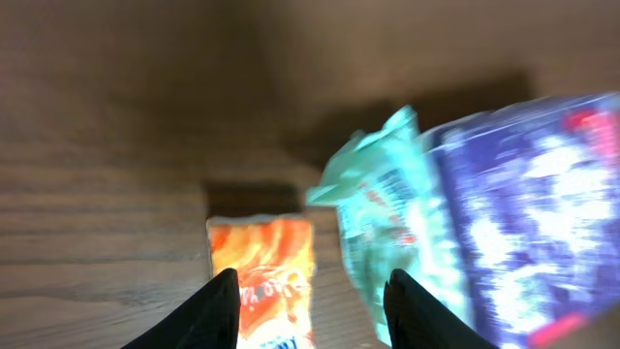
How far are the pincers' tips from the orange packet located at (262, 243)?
5.9 cm
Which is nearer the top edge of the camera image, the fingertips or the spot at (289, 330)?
the fingertips
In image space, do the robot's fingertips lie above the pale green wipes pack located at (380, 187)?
no
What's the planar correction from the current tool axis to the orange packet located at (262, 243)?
left 2.3 cm, down 2.3 cm
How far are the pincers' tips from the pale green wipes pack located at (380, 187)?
7.1 cm
